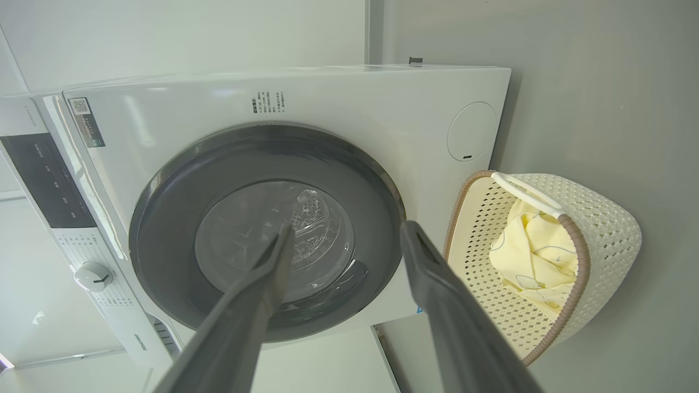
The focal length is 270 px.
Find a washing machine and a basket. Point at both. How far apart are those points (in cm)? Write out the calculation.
Washing machine: at (168, 165), depth ≈ 37.6 cm
Basket: at (600, 225), depth ≈ 31.2 cm
Gap in the image plane ≈ 55.4 cm
Depth gap = 37.6 - 31.2 = 6.4 cm
Total distance = √(gap in the image plane² + depth gap²) = √(55.4² + 6.4²) = 55.8 cm
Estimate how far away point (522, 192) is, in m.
0.35
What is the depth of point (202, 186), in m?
0.40
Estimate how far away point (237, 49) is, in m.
0.89
